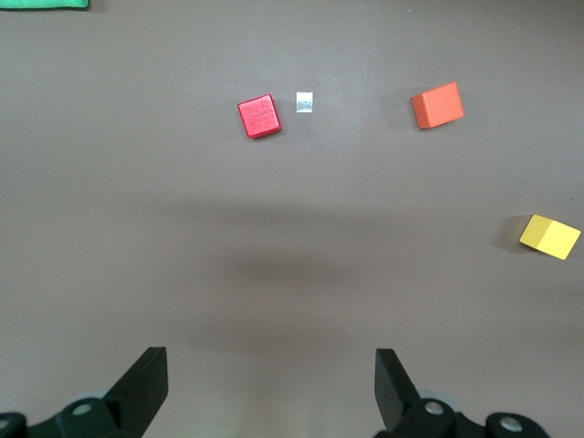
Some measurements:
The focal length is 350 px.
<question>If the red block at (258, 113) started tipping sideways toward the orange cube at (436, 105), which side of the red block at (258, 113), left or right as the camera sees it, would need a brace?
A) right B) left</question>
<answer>A</answer>
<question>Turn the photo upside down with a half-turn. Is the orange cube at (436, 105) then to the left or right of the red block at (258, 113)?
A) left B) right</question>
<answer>A</answer>
